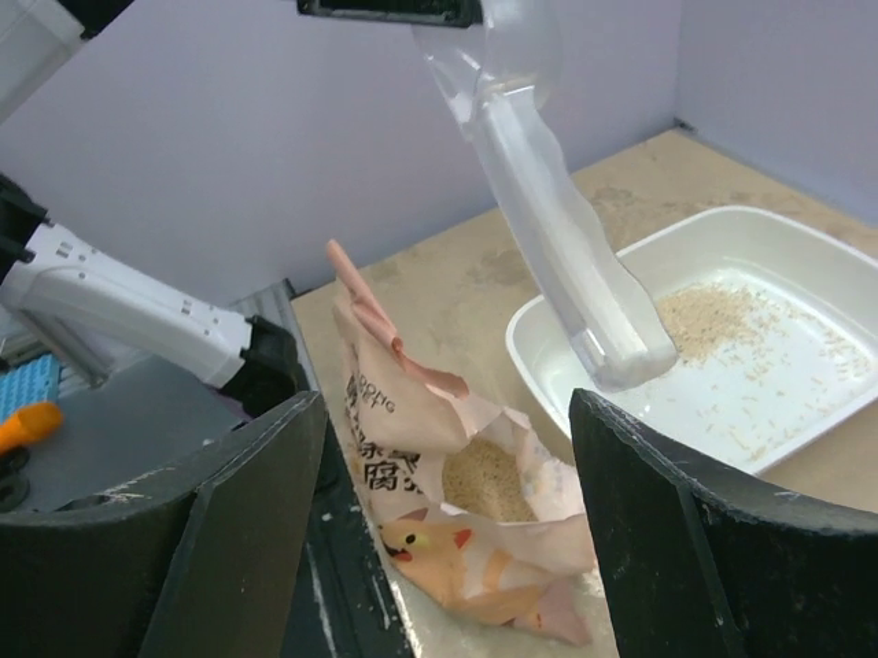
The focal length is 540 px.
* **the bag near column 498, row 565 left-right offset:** right: 35 millimeters
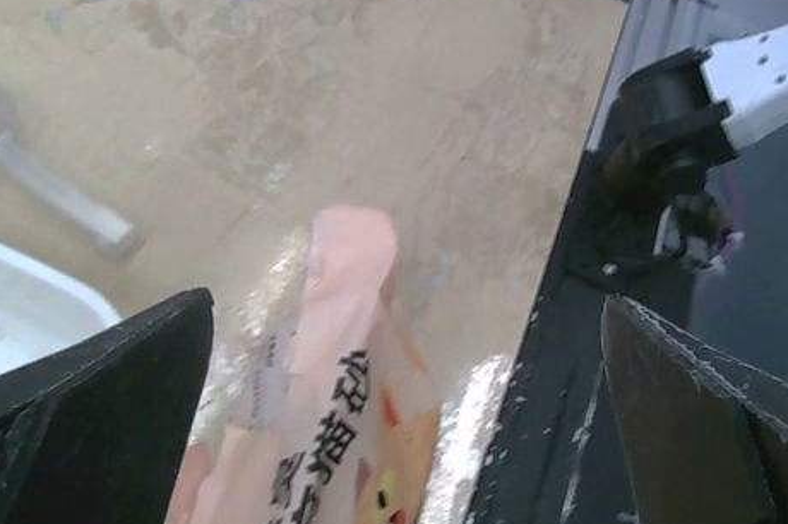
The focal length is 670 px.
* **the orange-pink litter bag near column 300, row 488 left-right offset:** left: 49 millimeters
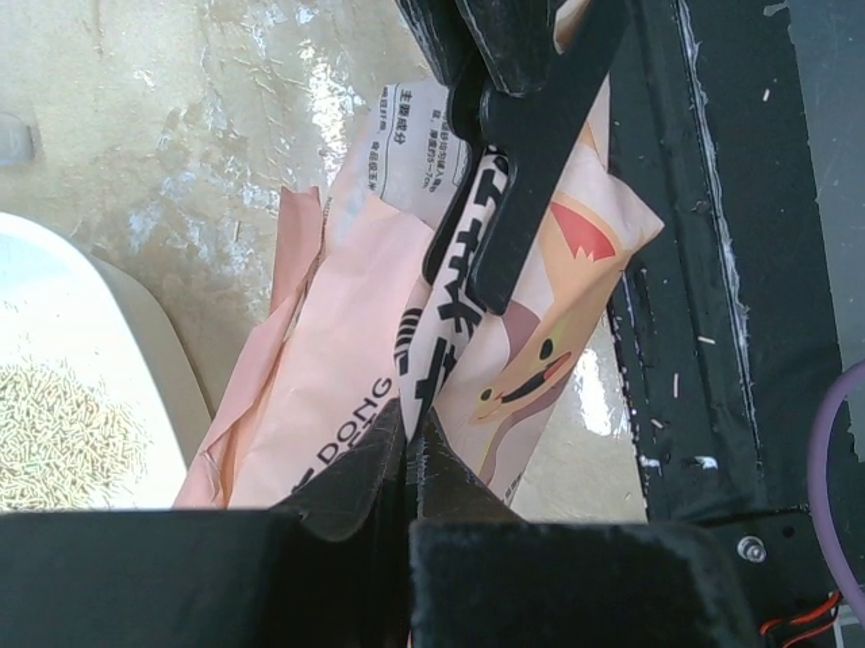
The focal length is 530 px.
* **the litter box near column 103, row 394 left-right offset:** left: 182 millimeters
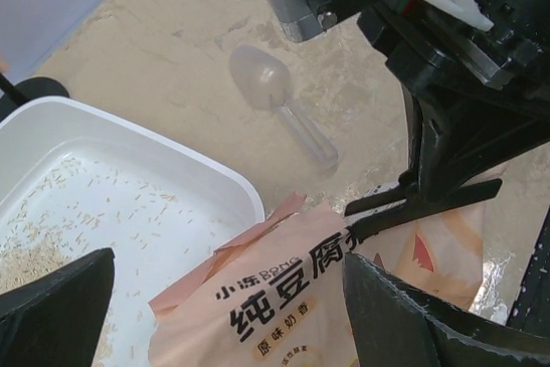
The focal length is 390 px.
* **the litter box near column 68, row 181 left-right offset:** left: 220 millimeters
